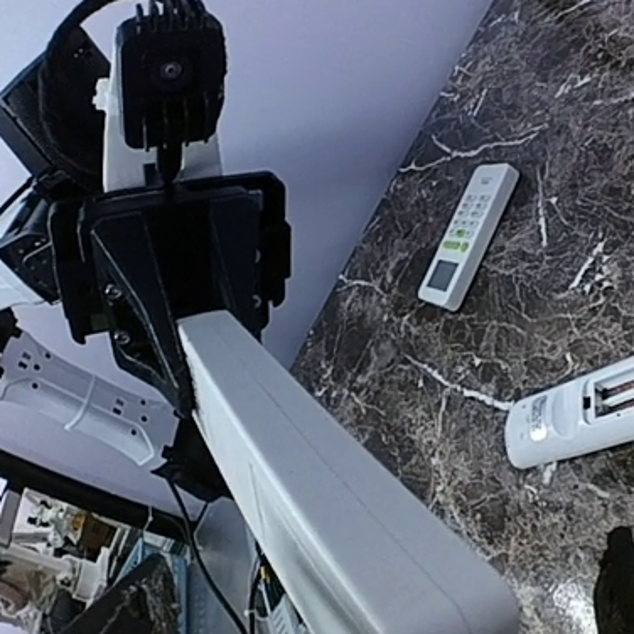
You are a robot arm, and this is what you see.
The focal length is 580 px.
[request] From where this photo was taken, how far away is the long white remote at (484, 201)?
[reply] Around 496mm
[request] Check the length of the long white remote at (484, 201).
[reply] Around 137mm
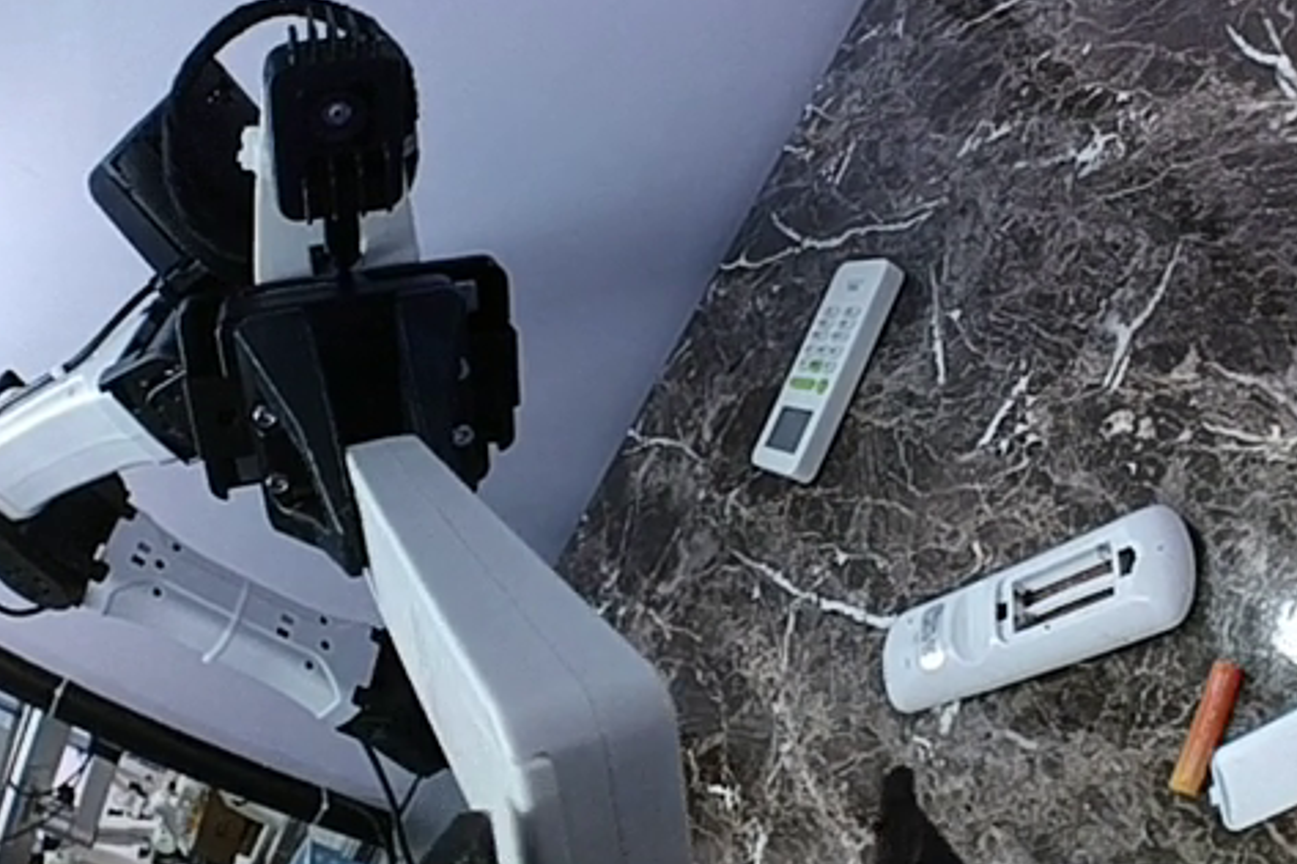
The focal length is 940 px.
[request] From where this photo was taken, how far away is the long white remote at (821, 385)?
[reply] Around 532mm
